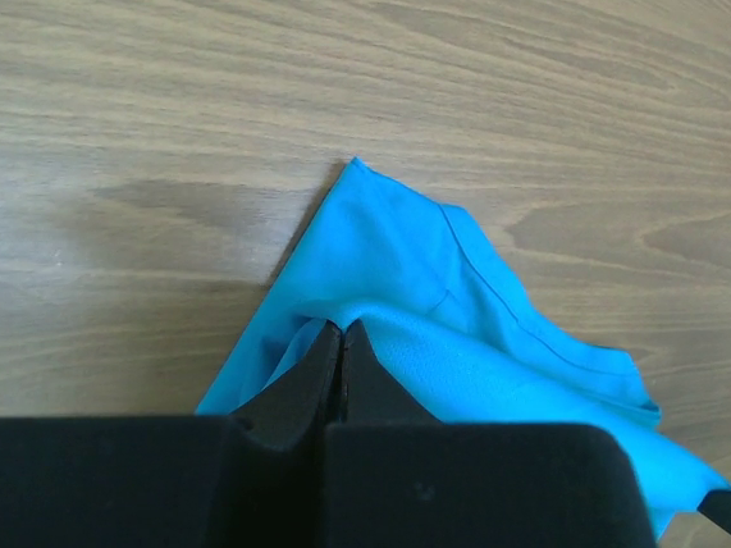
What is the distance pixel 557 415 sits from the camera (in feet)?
0.71

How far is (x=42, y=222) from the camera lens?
0.17 meters

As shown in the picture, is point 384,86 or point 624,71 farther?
point 624,71

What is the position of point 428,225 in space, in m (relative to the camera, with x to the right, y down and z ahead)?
(0.029, -0.022, 0.230)

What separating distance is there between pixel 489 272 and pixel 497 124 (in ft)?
0.25

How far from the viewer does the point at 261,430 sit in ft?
0.24

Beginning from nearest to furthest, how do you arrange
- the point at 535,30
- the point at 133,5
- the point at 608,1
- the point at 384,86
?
1. the point at 133,5
2. the point at 384,86
3. the point at 535,30
4. the point at 608,1

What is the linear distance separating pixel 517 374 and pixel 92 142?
0.18 metres

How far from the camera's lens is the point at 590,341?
294 mm

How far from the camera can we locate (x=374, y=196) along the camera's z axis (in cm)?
21.8

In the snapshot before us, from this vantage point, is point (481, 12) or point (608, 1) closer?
point (481, 12)

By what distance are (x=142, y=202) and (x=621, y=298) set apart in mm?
269

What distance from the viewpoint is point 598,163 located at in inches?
11.27

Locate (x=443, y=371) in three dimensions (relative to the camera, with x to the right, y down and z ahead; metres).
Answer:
(0.027, 0.034, 0.175)

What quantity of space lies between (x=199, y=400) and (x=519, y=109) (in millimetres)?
208

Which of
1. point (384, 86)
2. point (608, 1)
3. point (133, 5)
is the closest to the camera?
point (133, 5)

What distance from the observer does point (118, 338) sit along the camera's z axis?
18.7 centimetres

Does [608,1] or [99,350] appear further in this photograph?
[608,1]

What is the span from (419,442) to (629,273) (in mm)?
314

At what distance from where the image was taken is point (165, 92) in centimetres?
18.7

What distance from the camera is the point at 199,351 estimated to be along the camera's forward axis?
0.20 metres

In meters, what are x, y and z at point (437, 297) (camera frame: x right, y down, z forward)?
(0.033, 0.011, 0.231)

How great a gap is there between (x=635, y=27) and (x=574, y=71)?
5.9cm
